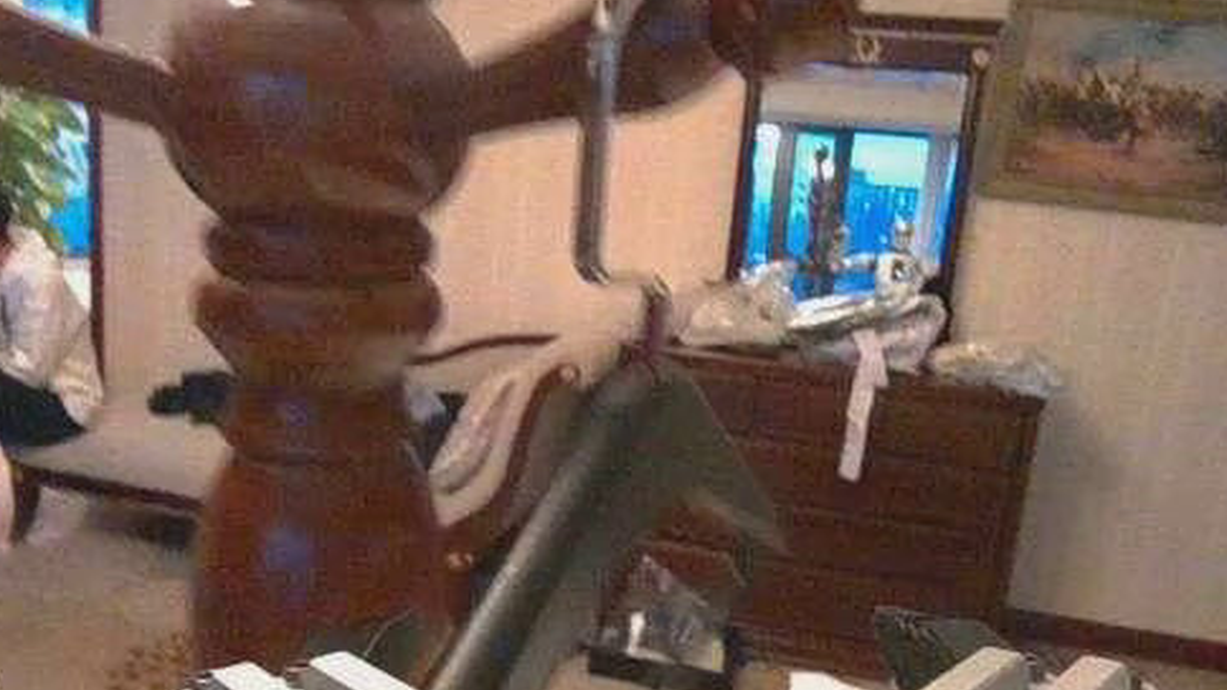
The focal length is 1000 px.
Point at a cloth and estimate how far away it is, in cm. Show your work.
Location: (24, 320)
Opposite edges: (2, 371), (60, 262)
Span in the image = √((60 - 2)² + (371 - 262)²) = 123 px
True span ≈ 36.8 cm
Depth = focal length · true span / span in the image = 1000 · 36.8 / 123 = 299.2 cm
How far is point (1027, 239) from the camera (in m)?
3.097
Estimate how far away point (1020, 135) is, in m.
3.034
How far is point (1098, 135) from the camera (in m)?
2.988
